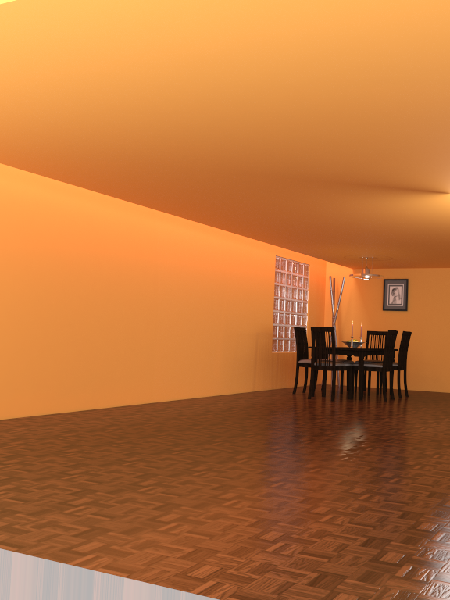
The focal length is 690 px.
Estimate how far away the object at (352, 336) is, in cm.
811.4
